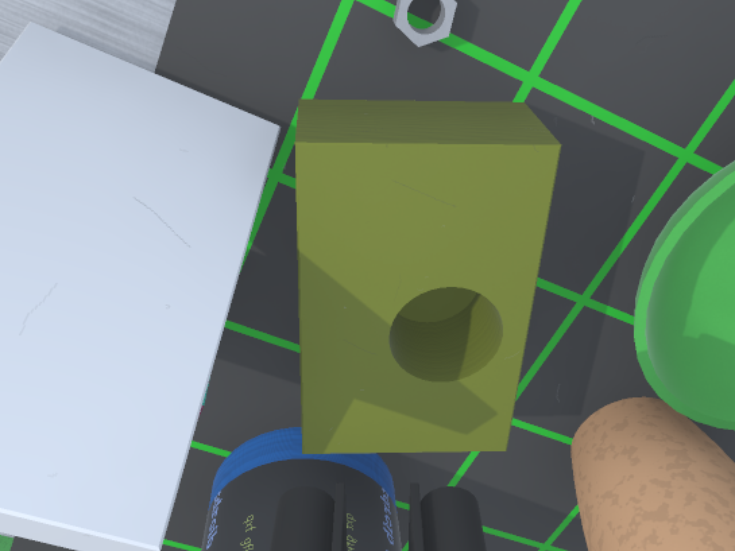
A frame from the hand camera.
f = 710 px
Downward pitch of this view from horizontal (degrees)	61
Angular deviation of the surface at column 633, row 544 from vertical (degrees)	3
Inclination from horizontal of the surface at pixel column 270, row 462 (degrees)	89
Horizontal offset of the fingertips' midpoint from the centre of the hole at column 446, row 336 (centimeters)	3.1
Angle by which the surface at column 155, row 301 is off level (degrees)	68
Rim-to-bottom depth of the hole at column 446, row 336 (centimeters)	2.9
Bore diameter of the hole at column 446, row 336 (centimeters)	2.9
